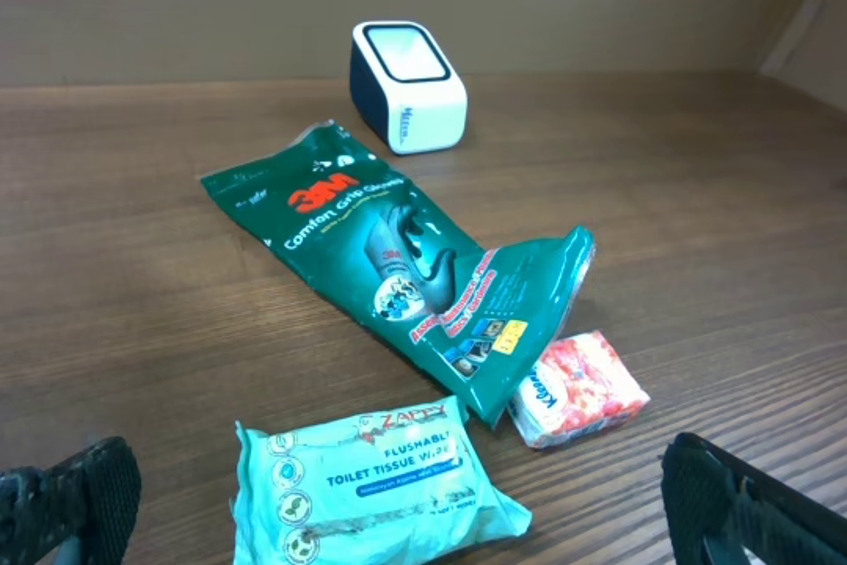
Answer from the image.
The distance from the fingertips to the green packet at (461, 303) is 23.4cm.
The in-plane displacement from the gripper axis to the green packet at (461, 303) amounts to 3.8cm to the right and 8.2cm down.
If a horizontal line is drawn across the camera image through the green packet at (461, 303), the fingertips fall below it.
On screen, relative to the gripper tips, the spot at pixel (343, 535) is lower.
